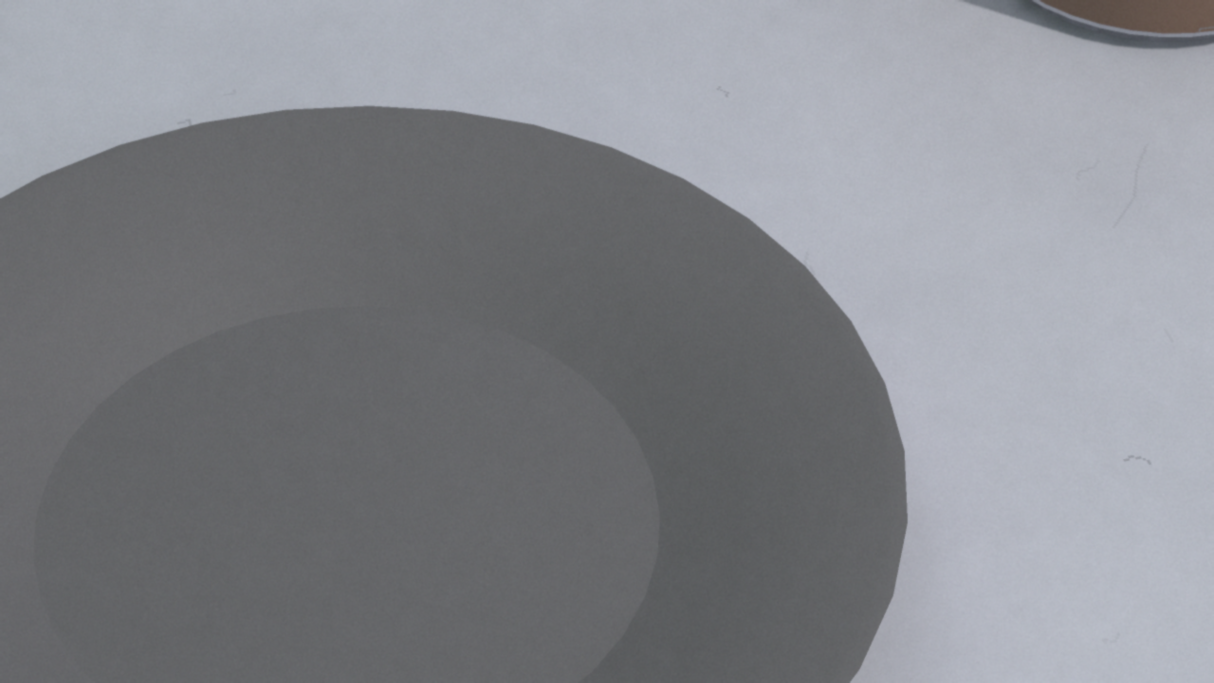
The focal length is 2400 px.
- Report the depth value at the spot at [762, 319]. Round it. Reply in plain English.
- Maybe 0.42 m.
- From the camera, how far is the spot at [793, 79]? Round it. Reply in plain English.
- It's 0.50 m away.
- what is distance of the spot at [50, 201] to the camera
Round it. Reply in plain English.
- 0.44 m from the camera.
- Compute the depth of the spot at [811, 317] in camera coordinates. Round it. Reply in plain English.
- Somewhere near 0.42 m.
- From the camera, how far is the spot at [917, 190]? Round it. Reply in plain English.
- 0.48 m, roughly.
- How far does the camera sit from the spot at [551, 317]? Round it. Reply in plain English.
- The spot at [551, 317] sits about 0.44 m away.
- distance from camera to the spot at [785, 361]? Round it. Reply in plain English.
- Around 0.42 m.
